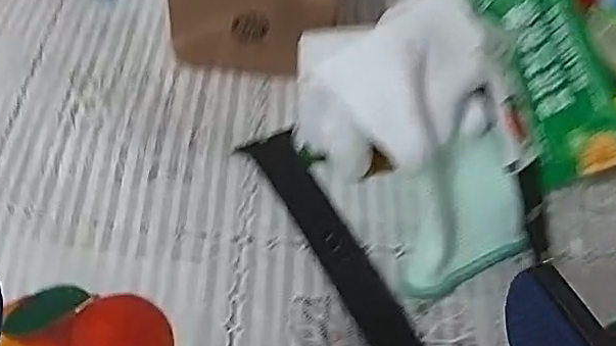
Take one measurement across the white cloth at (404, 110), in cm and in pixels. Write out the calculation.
Actual span ≈ 5.7 cm
Endpoints: (365, 33), (429, 159)
Span in pixels = √((429 - 365)² + (159 - 33)²) = 141 px
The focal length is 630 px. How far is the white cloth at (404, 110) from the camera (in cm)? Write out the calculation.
Depth = focal length · actual span / span in pixels = 630 · 5.7 / 141 = 25.5 cm
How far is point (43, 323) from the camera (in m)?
0.239
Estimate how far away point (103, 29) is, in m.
0.352
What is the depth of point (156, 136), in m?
0.301
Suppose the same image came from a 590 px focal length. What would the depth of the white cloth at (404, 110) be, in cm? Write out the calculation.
Depth = focal length · actual span / span in pixels = 590 · 5.7 / 141 = 23.9 cm
